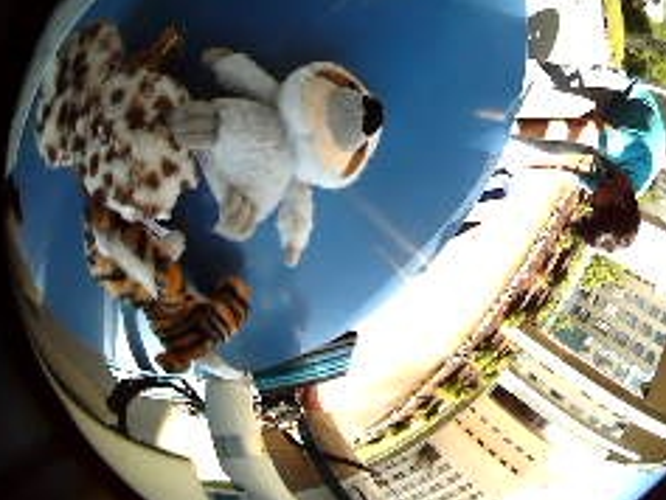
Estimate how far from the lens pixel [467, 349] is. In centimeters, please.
approx. 398.0 centimeters
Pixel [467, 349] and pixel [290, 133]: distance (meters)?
approx. 5.355 meters
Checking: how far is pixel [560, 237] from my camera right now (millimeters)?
approx. 3349 millimeters
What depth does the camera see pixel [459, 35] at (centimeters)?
approx. 13.5 centimeters
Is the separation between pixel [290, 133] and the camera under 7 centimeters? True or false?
false
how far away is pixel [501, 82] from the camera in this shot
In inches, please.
approx. 7.4 inches
